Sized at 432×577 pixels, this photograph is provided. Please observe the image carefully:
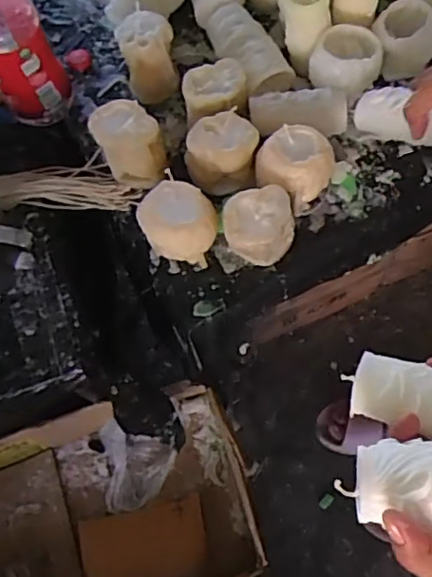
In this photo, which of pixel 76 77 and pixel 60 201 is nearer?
pixel 60 201

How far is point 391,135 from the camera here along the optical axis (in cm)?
63.8

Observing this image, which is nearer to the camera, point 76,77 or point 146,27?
point 146,27

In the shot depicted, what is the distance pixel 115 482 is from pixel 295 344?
1.614 ft

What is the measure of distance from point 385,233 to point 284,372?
73.1 cm

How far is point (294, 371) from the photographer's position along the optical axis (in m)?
1.361

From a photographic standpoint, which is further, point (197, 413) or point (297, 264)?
point (197, 413)

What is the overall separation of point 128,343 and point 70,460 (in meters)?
0.370

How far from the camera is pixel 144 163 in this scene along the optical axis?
2.196 feet

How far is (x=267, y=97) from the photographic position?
2.238 ft

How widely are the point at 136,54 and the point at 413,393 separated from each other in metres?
0.500

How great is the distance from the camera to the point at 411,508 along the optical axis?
37.8 centimetres

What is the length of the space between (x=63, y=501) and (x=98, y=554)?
0.117 m

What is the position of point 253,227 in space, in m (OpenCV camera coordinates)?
(0.038, -0.060, 0.590)

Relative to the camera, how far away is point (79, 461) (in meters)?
1.162

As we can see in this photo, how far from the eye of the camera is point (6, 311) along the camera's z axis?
66.9 centimetres

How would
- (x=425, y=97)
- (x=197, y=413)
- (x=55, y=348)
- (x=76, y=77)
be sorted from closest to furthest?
(x=425, y=97), (x=55, y=348), (x=76, y=77), (x=197, y=413)

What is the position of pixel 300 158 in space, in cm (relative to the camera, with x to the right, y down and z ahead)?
(8.7, -13.4, 60.7)

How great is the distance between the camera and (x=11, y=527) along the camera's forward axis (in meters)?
1.121

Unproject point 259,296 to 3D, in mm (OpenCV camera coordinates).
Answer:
(48, 8, 653)

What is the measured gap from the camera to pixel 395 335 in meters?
1.365

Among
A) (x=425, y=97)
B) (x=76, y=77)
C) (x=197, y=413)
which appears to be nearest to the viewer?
(x=425, y=97)

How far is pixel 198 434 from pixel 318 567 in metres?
0.386
